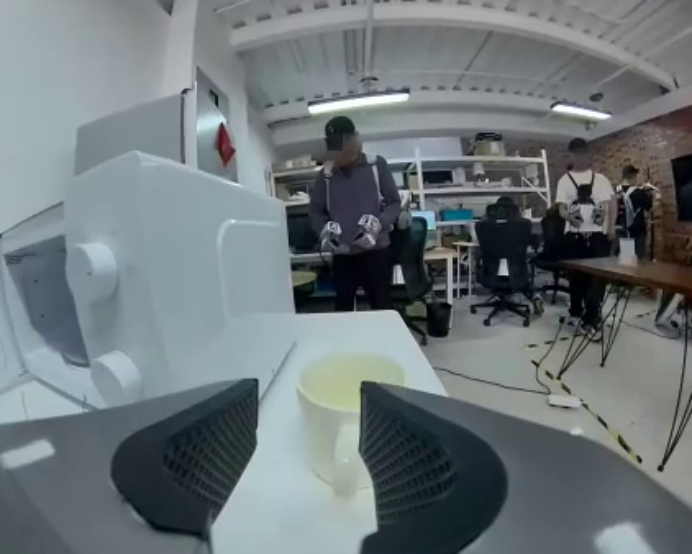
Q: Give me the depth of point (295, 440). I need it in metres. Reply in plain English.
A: Point (295, 440) sits about 0.21 metres away.
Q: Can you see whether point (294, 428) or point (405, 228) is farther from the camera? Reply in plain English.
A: Point (405, 228) is more distant.
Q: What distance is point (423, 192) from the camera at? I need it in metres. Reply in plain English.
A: About 2.97 metres from the camera.
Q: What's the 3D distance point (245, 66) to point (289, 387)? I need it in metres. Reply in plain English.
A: About 3.03 metres.
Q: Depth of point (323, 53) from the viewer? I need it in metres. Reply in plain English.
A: It's 1.98 metres away.
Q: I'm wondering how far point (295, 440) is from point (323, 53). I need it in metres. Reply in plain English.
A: Around 3.01 metres, point to point.
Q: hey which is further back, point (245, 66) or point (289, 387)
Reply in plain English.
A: Point (245, 66) is the more distant one.
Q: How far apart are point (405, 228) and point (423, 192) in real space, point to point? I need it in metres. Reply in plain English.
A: About 1.54 metres apart.
